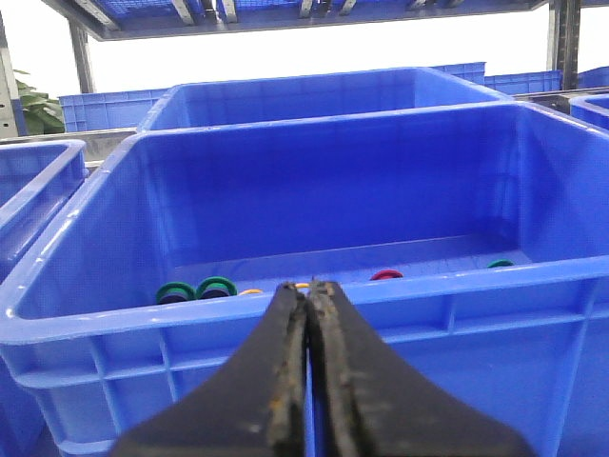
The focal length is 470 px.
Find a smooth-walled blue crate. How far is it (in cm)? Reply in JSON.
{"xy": [233, 102], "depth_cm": 76.8}
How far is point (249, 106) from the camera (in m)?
0.772
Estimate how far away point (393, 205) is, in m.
0.540
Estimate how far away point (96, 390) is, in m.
0.217
